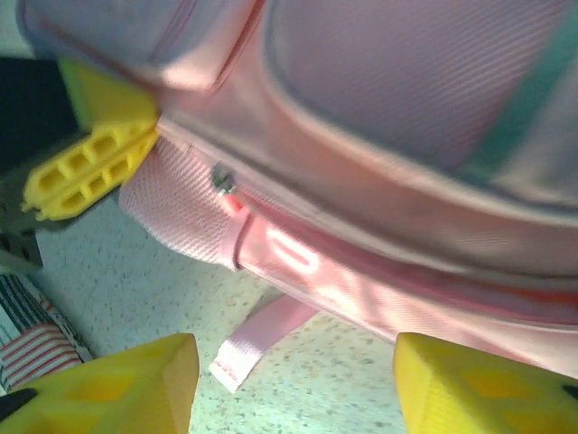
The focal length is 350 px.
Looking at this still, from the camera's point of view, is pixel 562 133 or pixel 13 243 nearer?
pixel 562 133

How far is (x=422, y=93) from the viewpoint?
10.7 cm

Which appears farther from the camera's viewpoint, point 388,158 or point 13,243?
point 13,243

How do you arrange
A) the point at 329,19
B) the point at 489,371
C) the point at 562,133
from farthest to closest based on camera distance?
the point at 329,19 > the point at 562,133 > the point at 489,371

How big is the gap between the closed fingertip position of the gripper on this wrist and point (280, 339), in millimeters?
145

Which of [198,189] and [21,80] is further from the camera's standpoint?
[198,189]

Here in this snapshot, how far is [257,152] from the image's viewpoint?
14.1 centimetres

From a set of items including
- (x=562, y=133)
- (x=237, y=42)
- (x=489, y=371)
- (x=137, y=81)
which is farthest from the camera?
(x=137, y=81)

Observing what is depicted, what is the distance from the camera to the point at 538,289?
0.109 meters

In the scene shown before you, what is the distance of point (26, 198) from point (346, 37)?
5.08 inches

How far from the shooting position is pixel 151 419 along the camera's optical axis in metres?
0.067

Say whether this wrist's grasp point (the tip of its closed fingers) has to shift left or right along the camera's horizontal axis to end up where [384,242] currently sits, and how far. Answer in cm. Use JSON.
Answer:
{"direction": "right", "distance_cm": 3.2}

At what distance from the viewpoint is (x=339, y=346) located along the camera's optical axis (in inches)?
8.71

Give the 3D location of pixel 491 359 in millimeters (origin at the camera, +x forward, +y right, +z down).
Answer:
(73, 42, 29)

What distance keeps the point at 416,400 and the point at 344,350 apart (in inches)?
5.74

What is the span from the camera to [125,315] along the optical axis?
0.949ft

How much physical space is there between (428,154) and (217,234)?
0.116 metres

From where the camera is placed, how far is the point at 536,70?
0.096 metres

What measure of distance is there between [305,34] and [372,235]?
0.074 m

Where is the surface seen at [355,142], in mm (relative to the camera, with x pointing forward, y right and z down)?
(115, 21, -25)

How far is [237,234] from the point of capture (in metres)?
0.178

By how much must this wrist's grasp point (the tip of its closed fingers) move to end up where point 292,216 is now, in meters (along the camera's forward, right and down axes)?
(0.049, -0.001, -0.036)

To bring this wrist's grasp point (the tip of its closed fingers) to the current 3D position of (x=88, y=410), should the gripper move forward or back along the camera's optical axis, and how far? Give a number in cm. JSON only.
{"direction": "back", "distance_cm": 3.4}

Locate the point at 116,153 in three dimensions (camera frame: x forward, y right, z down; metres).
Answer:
(0.150, -0.074, -0.029)

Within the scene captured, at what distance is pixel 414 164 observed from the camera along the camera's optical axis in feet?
0.348

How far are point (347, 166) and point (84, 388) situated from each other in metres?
0.096

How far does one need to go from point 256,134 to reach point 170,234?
0.291ft
